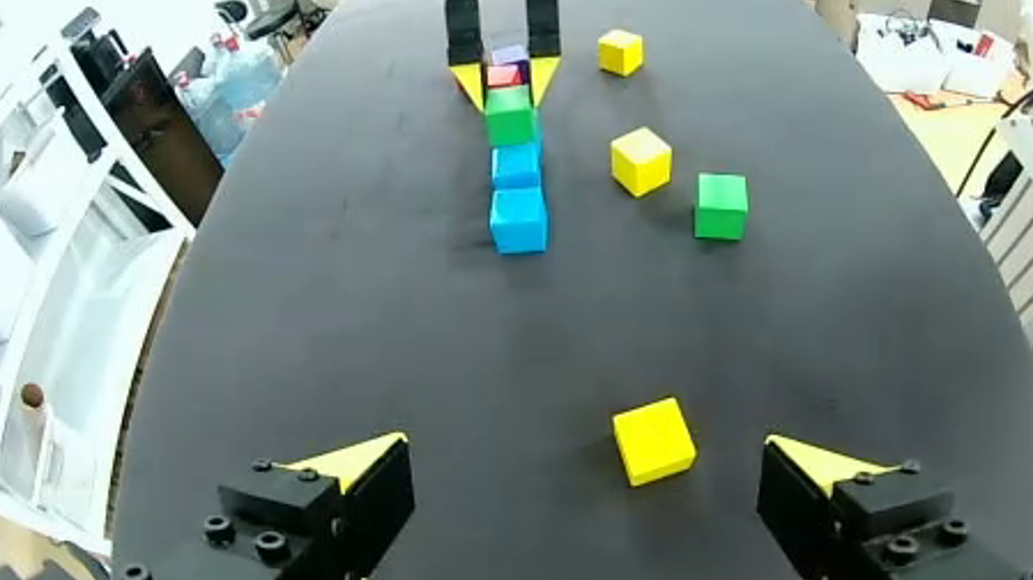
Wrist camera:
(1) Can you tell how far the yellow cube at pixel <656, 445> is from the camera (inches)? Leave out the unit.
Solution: 8.0
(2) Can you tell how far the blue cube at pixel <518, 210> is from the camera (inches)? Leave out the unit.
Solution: 11.4
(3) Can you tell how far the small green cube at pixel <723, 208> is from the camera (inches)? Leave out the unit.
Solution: 11.0
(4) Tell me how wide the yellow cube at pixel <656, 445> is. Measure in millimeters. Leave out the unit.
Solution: 31
